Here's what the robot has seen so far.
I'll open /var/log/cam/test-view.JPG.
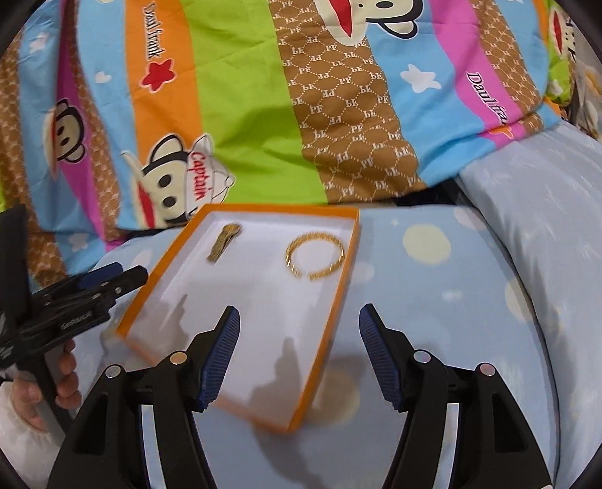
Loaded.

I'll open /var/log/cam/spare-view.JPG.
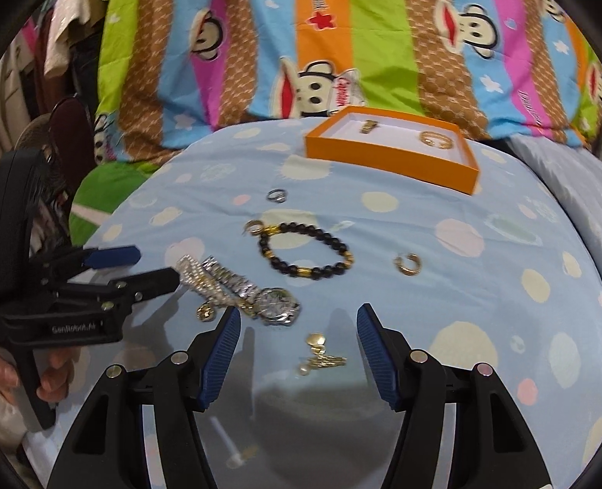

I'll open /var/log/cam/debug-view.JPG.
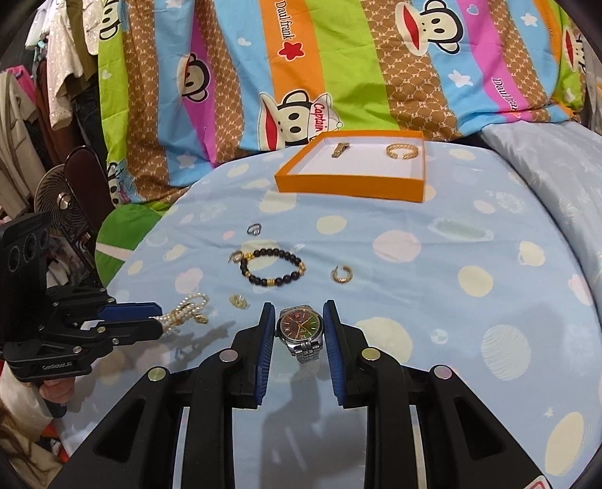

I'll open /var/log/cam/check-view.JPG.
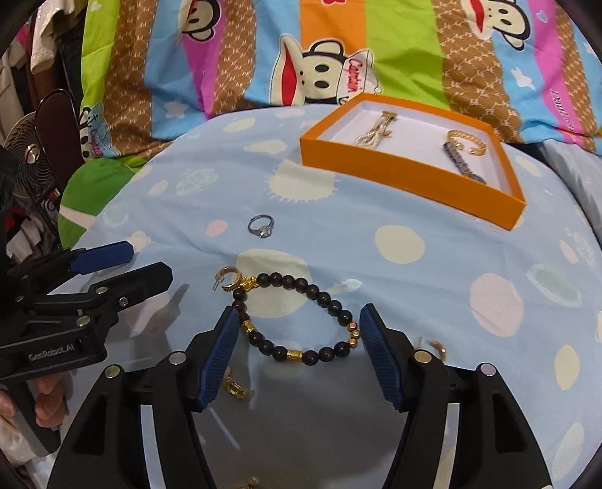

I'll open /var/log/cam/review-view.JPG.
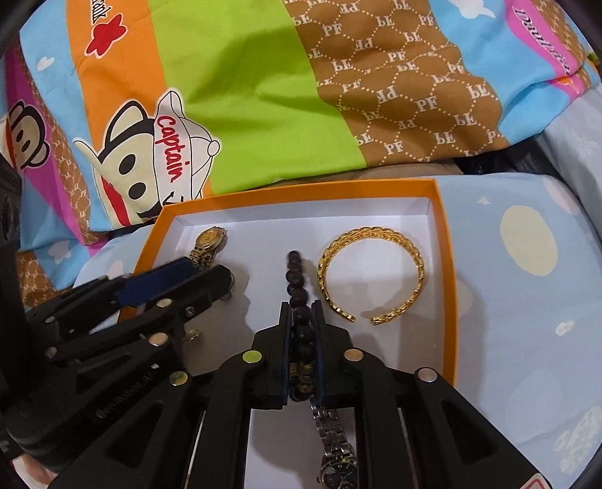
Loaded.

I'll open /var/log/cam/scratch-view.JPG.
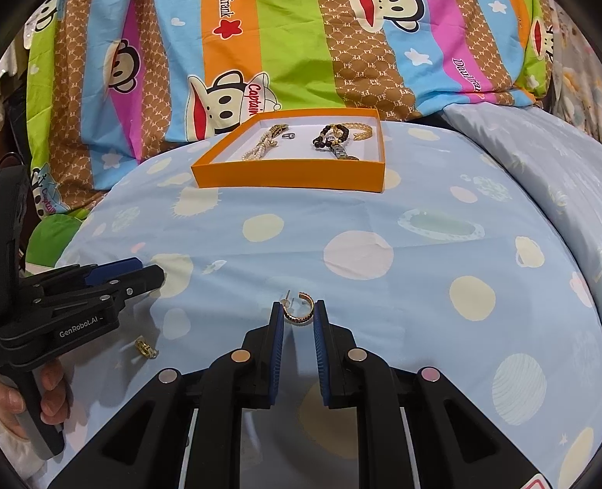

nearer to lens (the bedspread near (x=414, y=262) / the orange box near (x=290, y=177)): bedspread
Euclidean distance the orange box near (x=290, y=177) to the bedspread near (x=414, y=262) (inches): 5.3
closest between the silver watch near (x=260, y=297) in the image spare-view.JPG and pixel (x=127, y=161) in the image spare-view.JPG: silver watch near (x=260, y=297) in the image spare-view.JPG
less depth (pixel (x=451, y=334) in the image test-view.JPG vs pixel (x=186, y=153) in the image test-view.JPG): pixel (x=451, y=334) in the image test-view.JPG
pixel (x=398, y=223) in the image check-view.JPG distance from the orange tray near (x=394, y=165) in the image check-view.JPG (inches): 2.0
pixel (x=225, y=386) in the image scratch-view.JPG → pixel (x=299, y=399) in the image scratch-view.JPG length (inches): 2.3
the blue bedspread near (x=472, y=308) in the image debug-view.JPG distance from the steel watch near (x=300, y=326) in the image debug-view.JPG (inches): 5.6
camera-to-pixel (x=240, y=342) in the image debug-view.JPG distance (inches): 3.5
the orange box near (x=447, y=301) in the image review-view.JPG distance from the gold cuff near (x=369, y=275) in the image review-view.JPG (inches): 1.8
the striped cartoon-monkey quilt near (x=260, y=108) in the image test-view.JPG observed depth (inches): 11.8
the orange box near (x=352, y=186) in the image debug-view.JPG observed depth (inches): 11.5
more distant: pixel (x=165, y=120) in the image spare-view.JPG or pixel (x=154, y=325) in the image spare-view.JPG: pixel (x=165, y=120) in the image spare-view.JPG
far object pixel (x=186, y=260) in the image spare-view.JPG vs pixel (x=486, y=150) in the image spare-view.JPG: pixel (x=486, y=150) in the image spare-view.JPG
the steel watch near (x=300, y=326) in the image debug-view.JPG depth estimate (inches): 4.7
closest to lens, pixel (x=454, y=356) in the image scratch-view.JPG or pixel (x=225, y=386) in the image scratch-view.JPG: pixel (x=225, y=386) in the image scratch-view.JPG
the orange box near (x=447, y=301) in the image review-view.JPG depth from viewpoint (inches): 3.6
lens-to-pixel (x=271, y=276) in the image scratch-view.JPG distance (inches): 6.3
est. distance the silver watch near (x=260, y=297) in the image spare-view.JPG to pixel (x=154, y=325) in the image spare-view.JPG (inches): 3.3
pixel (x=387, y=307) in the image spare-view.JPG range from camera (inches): 5.4
